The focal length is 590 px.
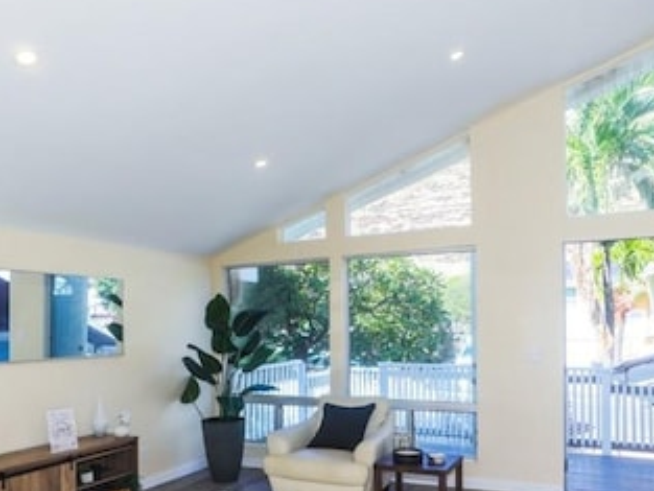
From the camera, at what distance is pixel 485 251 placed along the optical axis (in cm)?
536

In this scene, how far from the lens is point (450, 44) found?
3.90 meters

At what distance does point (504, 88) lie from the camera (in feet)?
16.2

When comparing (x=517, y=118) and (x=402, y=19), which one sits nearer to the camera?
(x=402, y=19)

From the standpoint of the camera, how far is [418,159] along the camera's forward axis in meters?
5.78

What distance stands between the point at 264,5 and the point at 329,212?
321 centimetres

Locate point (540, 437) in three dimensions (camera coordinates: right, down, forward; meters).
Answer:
(1.81, 1.65, 4.97)

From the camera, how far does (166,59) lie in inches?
121

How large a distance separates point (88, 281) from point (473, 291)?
336cm

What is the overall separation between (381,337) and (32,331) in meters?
3.15

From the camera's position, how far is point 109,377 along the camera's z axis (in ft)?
16.1

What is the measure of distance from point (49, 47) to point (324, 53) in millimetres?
1477

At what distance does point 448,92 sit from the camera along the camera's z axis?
4.60 meters

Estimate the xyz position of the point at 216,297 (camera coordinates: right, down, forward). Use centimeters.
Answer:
(-110, 54, 581)

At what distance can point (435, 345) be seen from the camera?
557 cm

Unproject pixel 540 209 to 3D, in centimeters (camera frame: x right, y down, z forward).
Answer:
(180, -27, 521)

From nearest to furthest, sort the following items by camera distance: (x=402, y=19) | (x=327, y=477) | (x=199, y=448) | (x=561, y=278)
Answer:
(x=402, y=19) < (x=327, y=477) < (x=561, y=278) < (x=199, y=448)

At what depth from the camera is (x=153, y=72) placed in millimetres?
3132

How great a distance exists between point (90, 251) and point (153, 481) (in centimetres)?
219

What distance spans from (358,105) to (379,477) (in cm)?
266

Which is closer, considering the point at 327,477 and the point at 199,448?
the point at 327,477

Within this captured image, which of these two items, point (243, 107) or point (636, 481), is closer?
point (243, 107)

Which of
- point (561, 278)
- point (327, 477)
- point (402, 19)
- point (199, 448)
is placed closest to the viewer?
point (402, 19)
